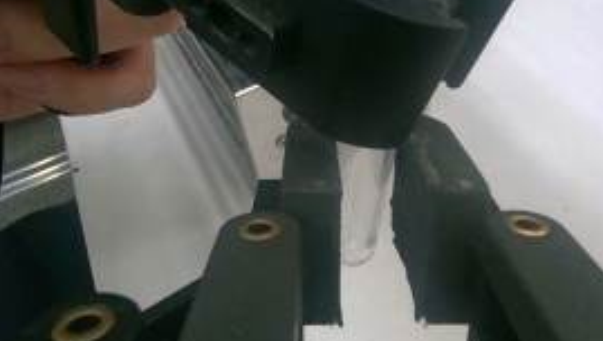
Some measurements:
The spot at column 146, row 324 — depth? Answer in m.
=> 0.067m.
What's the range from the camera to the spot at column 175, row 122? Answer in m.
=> 0.307m.
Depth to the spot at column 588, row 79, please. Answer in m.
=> 0.278m.
